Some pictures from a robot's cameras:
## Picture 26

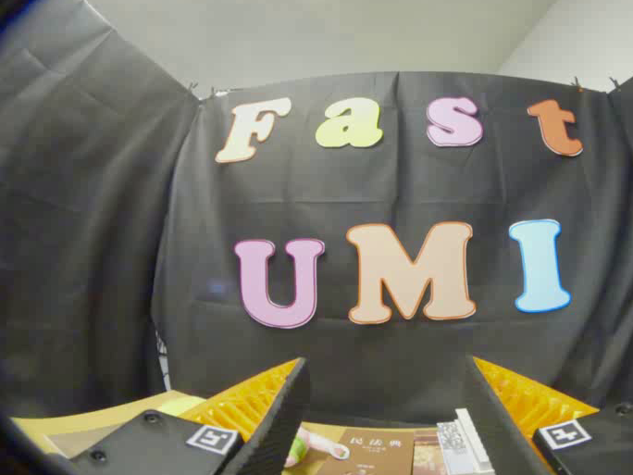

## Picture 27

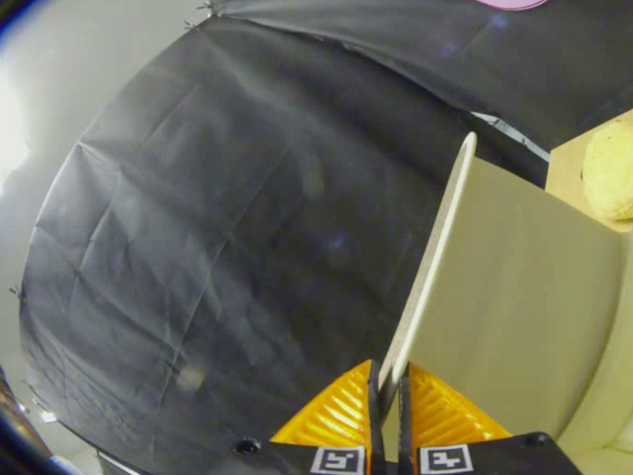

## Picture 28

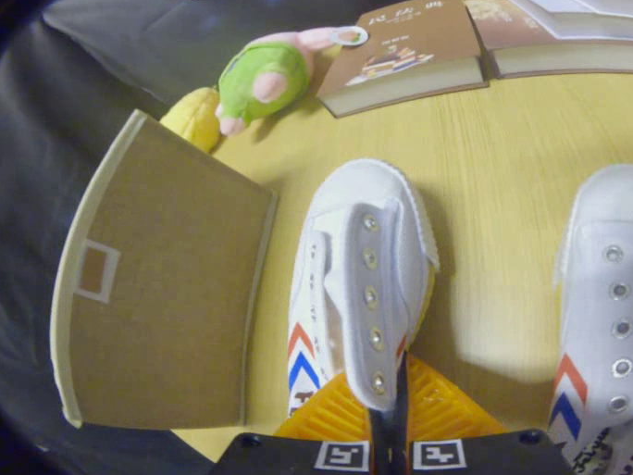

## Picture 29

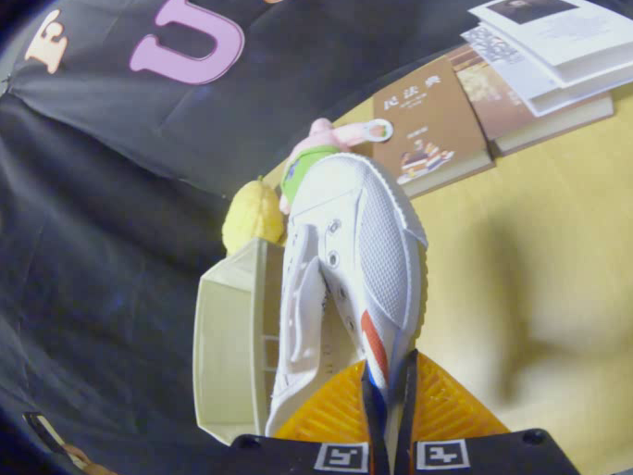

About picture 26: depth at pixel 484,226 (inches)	31.7
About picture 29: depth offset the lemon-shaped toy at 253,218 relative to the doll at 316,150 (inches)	6.2
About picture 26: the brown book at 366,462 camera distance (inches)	17.2
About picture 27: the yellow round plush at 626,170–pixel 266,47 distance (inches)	39.0
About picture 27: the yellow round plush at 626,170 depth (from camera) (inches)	10.0
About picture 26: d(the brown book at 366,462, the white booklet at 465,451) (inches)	7.8
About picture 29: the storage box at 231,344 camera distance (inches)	17.6
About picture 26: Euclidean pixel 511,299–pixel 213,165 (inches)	48.2
